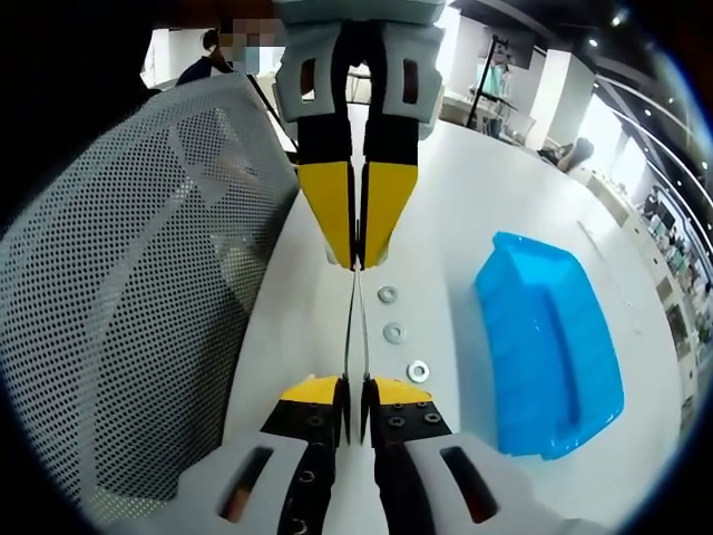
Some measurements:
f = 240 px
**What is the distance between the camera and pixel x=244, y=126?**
The scene depth at pixel x=244, y=126 is 17.9 cm.

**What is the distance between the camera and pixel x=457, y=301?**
The scene depth at pixel x=457, y=301 is 18.0 cm.

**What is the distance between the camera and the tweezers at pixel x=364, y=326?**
The scene depth at the tweezers at pixel x=364, y=326 is 15.6 cm.

